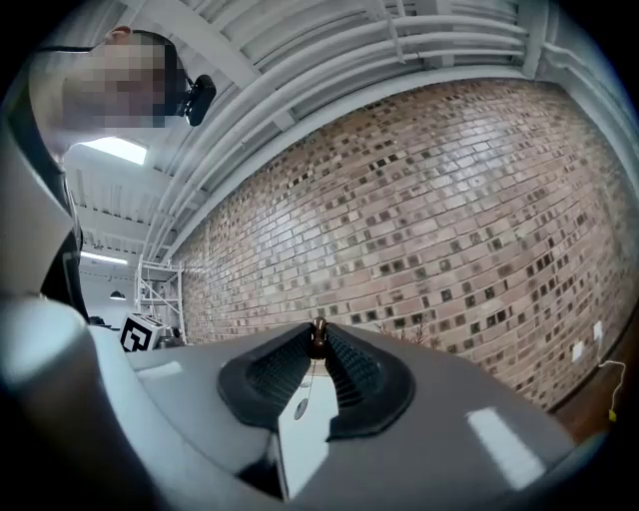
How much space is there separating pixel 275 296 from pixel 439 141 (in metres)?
1.32

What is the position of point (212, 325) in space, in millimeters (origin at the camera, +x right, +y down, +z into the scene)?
(-1047, 718, 1176)

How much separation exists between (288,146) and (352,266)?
1.12 m

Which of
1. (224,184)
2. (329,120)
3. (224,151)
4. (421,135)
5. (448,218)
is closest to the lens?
(448,218)

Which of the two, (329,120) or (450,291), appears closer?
(450,291)

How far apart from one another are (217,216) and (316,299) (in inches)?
56.44

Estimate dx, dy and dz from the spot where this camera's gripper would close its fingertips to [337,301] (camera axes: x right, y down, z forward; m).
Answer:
(0.087, 0.194, 0.603)

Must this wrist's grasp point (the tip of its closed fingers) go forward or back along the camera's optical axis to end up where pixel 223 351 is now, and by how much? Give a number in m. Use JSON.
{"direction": "back", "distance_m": 0.052}

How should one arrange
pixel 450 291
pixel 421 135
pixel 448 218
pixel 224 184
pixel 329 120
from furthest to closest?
pixel 224 184
pixel 329 120
pixel 421 135
pixel 448 218
pixel 450 291

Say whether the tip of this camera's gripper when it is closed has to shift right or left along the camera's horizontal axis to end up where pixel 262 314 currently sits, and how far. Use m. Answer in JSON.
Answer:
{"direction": "left", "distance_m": 0.381}

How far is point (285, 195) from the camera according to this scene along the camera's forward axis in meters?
1.00

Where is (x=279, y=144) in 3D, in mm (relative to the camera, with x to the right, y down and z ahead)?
(-379, -958, 1163)

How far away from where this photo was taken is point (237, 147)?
1.08 metres

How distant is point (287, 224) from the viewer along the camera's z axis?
938mm

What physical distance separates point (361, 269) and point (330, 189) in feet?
1.61

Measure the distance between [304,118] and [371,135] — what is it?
0.74 metres

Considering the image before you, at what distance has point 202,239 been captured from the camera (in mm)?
1526

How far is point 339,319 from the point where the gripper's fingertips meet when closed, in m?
0.65

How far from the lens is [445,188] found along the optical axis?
56.2 centimetres

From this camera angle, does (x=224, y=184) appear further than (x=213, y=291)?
Yes

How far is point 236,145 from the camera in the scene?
1065 millimetres

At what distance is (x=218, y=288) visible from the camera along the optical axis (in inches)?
47.04

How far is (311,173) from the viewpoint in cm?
93.0

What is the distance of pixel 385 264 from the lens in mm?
641

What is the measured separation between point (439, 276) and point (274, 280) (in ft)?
2.88

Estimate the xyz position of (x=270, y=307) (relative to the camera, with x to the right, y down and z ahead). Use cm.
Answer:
(-32.2, 35.7, 88.9)

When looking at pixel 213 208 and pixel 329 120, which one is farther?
pixel 213 208
